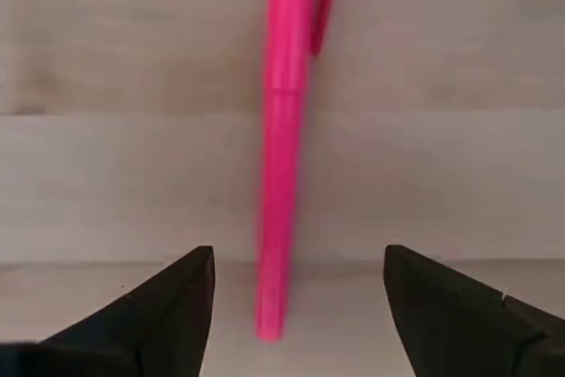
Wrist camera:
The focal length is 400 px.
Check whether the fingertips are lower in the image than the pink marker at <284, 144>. yes
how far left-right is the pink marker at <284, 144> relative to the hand left: 0.5 centimeters
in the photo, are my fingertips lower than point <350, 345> no
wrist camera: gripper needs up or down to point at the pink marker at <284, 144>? up
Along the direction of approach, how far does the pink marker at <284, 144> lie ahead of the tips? 1.3 centimeters
